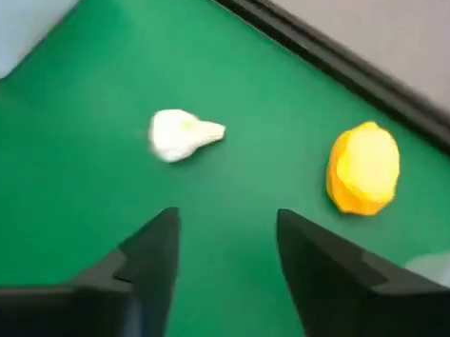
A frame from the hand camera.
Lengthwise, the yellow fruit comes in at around 6.7 cm.
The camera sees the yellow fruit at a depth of 21.5 cm.
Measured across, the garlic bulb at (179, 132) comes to 3.7 cm.
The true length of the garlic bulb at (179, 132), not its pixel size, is 6.4 cm.
